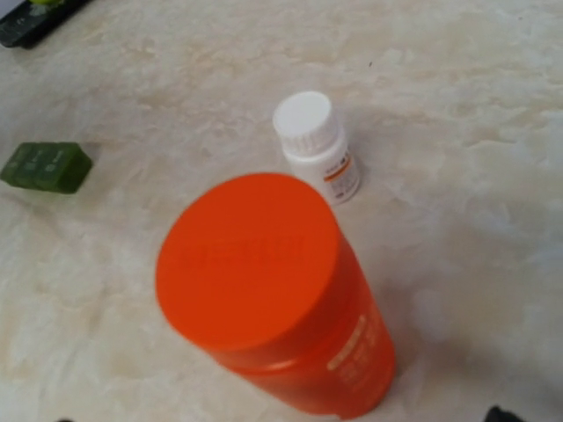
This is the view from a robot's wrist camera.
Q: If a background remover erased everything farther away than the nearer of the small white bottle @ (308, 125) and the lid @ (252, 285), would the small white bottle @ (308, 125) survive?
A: no
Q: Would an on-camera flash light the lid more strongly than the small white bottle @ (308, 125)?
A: yes
